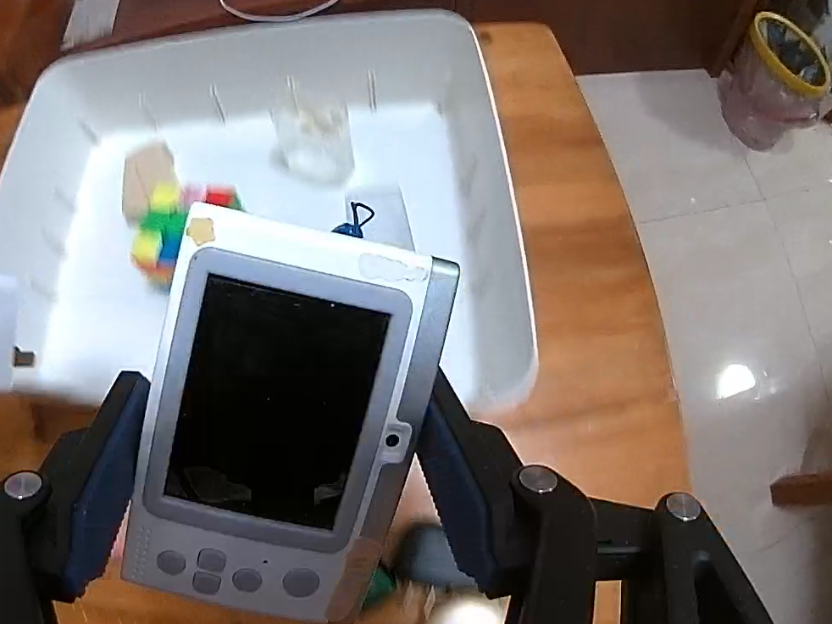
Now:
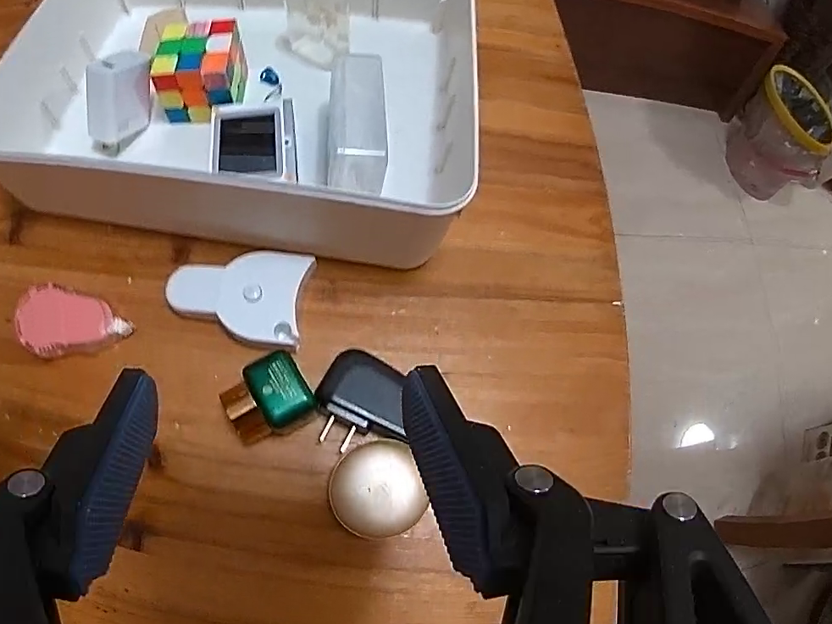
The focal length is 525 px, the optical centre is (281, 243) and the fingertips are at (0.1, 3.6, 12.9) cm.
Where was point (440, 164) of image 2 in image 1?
[480, 283]
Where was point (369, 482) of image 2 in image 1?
out of view
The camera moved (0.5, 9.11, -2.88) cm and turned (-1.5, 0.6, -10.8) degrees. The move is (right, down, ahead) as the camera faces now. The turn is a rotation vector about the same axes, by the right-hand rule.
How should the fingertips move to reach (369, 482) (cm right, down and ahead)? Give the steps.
Same point in image 1: out of view, so can't triangulate
Depth by eye ≈ 23.8 cm
Right of the camera ≈ 4.4 cm
Down from the camera ≈ 11.9 cm
From the fingertips = (right, down, depth) − fingertips = (4.4, 11.9, 23.8) − (0.1, 3.6, 12.9) = (4.3, 8.3, 10.9) cm
Would the fingertips close on that exact spot? no
